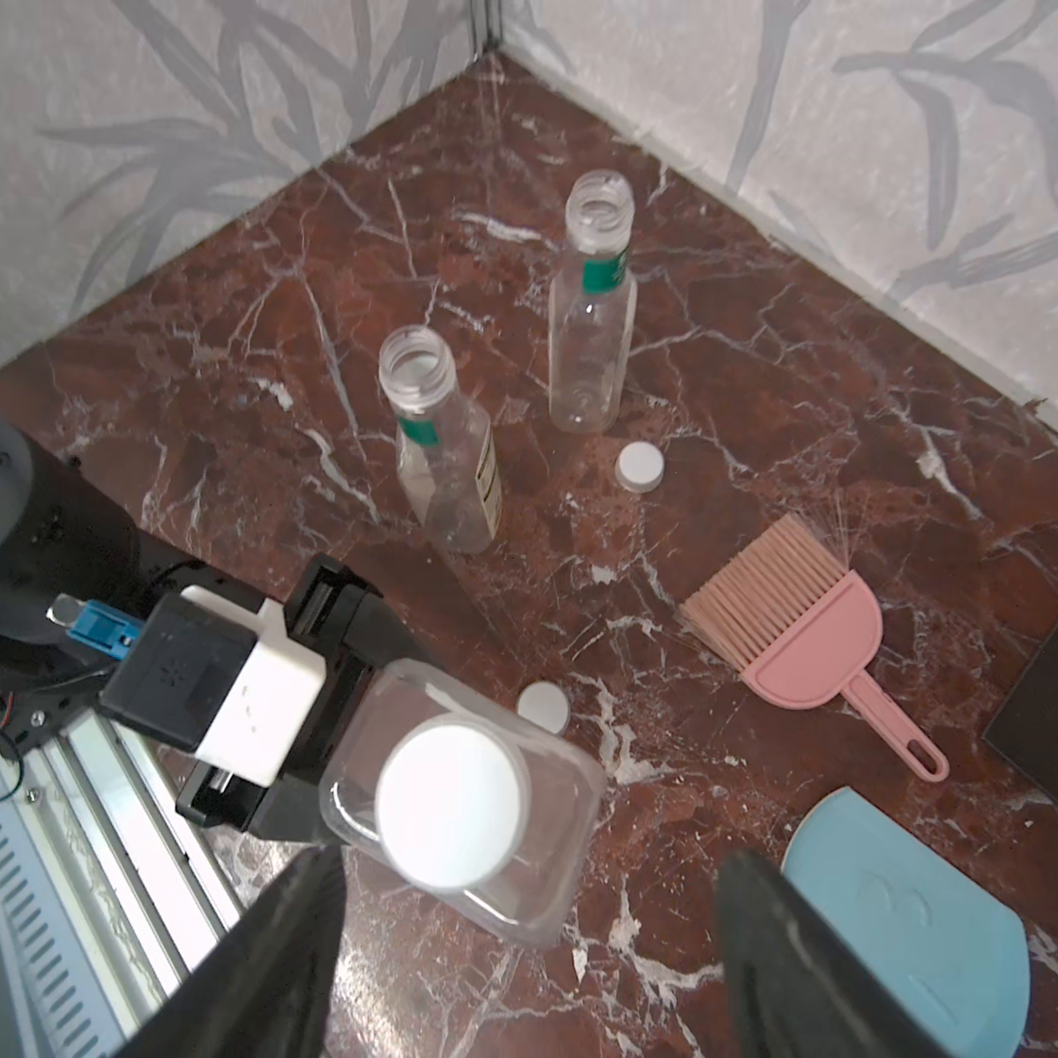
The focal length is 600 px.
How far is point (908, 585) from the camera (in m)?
0.467
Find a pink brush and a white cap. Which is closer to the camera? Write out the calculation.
Pink brush: at (788, 611), depth ~ 45.6 cm
White cap: at (453, 780), depth ~ 14.8 cm
Comparison: 14.8 < 45.6
Closer: white cap
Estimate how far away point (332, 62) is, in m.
0.680
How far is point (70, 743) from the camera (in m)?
0.451
